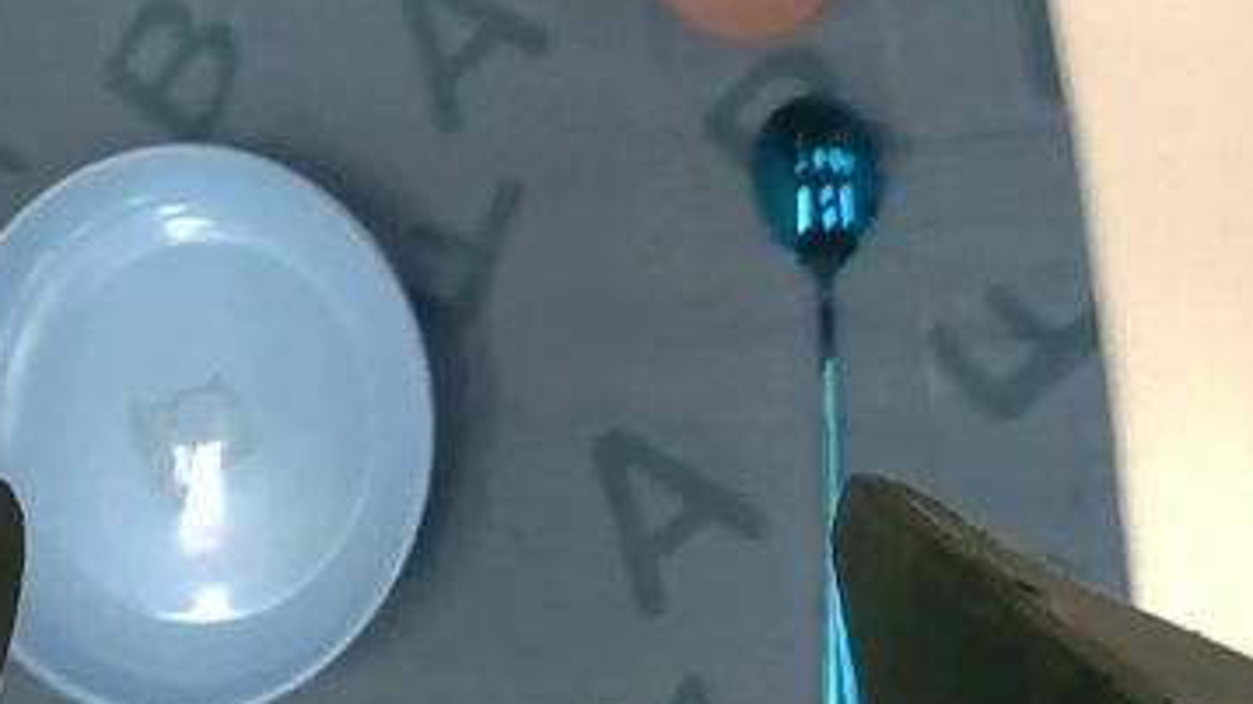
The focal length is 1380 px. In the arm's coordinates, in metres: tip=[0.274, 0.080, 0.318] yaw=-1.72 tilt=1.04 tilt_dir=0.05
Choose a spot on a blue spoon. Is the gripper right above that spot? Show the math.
Blue spoon: at (820, 187)
Where the gripper would land: (731, 501)
Offset right in the picture ≈ 0.031 m
Offset up in the picture ≈ 0.094 m
Picture right, in the arm's axes = (cos(yaw), sin(yaw)) = (cos(-1.72), sin(-1.72)) = (-0.149, -0.989)
Picture up, in the arm's axes = (-sin(yaw), cos(yaw)) = (0.989, -0.149)
Move = offset right × picture right + offset up × picture up = 0.031 × (-0.149, -0.989) + 0.094 × (0.989, -0.149) = (0.088, -0.045) m
Goal = tip + move = (0.274, 0.080) + (0.088, -0.045) = (0.362, 0.035) m
Length of the move = √(0.088² + (-0.045)²) = 0.099 m
Lined up (within 0.02 m)? 0.099 ≥ 0.02, so no
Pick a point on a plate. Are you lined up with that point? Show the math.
Plate: at (183, 355)
Where the gripper would land: (731, 501)
Offset right in the picture ≈ -0.197 m
Offset up in the picture ≈ 0.051 m
Picture right, in the arm's axes = (cos(yaw), sin(yaw)) = (cos(-1.72), sin(-1.72)) = (-0.149, -0.989)
Picture up, in the arm's axes = (-sin(yaw), cos(yaw)) = (0.989, -0.149)
Move = offset right × picture right + offset up × picture up = -0.197 × (-0.149, -0.989) + 0.051 × (0.989, -0.149) = (0.080, 0.187) m
Goal = tip + move = (0.274, 0.080) + (0.080, 0.187) = (0.354, 0.267) m
Length of the move = √(0.080² + 0.187²) = 0.203 m
Lined up (within 0.02 m)? 0.203 ≥ 0.02, so no
